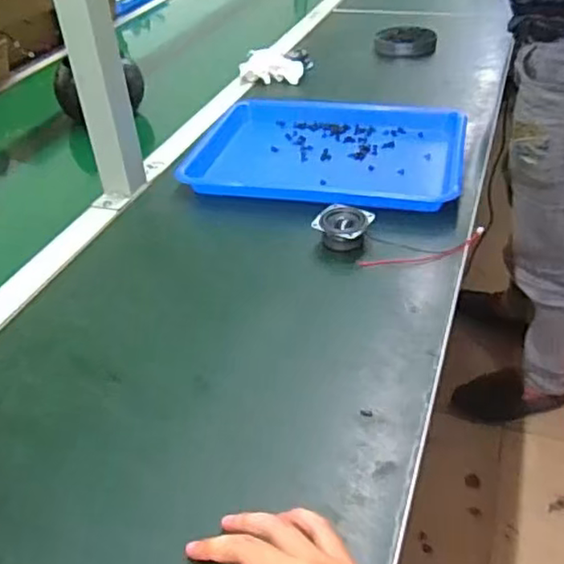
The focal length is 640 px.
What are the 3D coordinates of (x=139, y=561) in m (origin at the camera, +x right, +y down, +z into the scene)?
(-0.093, 0.183, 0.422)

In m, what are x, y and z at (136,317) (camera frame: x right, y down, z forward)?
(-0.137, 0.034, 0.607)

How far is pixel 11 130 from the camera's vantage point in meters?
1.226

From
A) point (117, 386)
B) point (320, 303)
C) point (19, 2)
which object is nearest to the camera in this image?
point (117, 386)

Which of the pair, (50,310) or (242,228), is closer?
(50,310)

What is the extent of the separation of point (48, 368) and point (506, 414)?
1132mm

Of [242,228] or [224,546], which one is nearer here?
[224,546]

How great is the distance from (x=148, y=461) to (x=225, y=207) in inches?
13.91

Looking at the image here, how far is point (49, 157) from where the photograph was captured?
4.370 ft

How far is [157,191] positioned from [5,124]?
0.576m

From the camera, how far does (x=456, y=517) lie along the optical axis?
1248mm

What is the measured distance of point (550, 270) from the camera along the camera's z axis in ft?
3.671

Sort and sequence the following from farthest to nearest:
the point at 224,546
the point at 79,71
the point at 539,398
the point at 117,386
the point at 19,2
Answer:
the point at 539,398 > the point at 19,2 > the point at 79,71 > the point at 117,386 > the point at 224,546

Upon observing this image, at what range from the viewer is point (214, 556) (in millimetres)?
392

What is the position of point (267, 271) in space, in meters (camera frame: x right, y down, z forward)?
(-0.015, -0.010, 0.650)

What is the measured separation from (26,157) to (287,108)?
2.003 ft

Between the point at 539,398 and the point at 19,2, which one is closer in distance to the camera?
the point at 19,2

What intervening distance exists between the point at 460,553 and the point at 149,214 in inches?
34.44

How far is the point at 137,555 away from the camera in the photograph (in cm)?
42.6

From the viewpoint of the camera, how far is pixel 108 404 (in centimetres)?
53.0

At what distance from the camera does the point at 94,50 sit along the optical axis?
0.683 metres

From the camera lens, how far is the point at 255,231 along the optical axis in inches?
28.11

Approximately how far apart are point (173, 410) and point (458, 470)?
96.6cm
